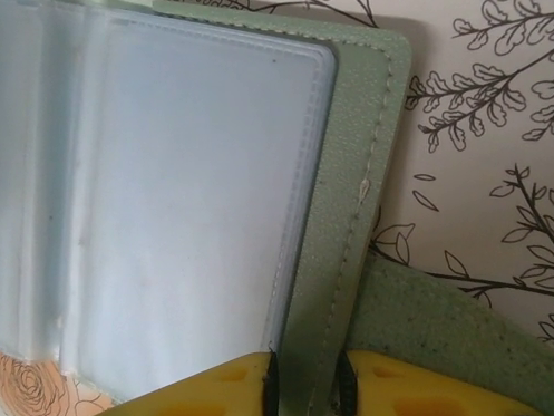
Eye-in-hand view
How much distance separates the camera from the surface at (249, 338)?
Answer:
96 millimeters
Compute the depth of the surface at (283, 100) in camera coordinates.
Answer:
84 millimeters
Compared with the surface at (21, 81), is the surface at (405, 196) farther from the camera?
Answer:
no
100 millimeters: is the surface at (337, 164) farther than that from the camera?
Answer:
no
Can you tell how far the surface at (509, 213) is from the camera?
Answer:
74 millimeters
